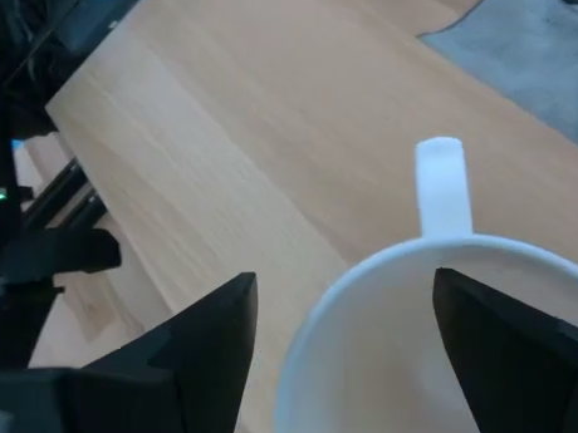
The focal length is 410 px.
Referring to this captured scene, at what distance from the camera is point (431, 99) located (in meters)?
0.20

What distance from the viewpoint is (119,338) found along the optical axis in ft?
1.35

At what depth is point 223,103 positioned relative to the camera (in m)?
0.24

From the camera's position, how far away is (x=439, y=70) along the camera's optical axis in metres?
0.20

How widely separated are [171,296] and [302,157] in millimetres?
105

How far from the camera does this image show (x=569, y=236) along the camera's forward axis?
154 mm

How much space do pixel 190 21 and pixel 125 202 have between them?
123 millimetres

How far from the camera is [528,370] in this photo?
6.6cm

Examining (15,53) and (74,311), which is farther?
(74,311)

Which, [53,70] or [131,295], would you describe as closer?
[53,70]

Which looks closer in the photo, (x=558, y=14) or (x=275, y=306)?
(x=275, y=306)

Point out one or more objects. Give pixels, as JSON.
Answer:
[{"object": "white mug", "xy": [395, 326]}]

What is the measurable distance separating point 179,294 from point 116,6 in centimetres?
21.6

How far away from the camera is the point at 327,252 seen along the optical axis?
19.9 centimetres

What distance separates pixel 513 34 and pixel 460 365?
315 millimetres

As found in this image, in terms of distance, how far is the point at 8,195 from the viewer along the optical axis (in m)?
0.28

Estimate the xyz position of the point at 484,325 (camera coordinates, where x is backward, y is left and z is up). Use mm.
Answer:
(-79, -39, -22)

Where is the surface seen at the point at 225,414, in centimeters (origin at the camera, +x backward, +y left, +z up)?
(-8.0, 1.2, -3.9)
